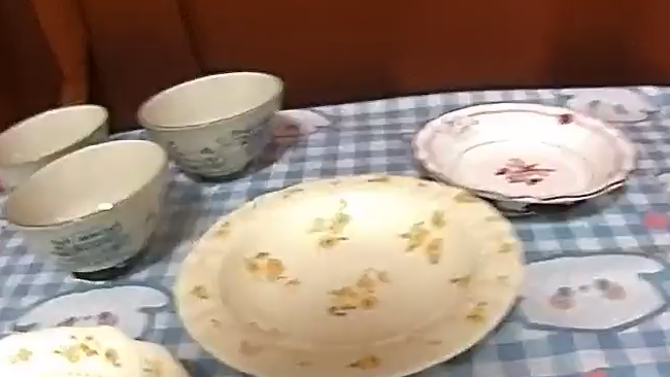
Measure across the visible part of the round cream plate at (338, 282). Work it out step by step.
True size ≈ 20.1 cm
Opposite edges: (175, 298), (522, 264)
Size in pixels = √((522 − 175)² + (298 − 264)²) = 349 px
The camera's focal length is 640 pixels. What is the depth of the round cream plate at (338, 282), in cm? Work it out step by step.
Depth = focal length × true size / size in pixels = 640 × 20.1 / 349 = 36.9 cm
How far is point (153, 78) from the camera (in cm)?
61.5
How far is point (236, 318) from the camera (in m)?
0.35
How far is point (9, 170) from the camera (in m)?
0.47
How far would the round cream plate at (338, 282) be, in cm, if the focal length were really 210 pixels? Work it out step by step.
Depth = focal length × true size / size in pixels = 210 × 20.1 / 349 = 12.1 cm
